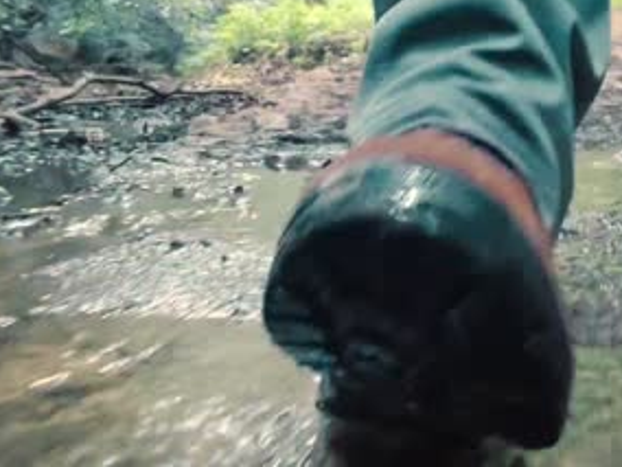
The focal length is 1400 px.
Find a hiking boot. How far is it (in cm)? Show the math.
Location: (425, 294)
Endpoints: (327, 169), (542, 446)
Span in pixels = √((542 - 327)² + (446 - 169)²) = 351 px
Actual span ≈ 13.0 cm
Depth = focal length · actual span / span in pixels = 1400 · 13.0 / 351 = 51.9 cm
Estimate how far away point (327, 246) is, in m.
0.521
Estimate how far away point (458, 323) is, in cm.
51.9
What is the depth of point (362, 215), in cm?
51.7
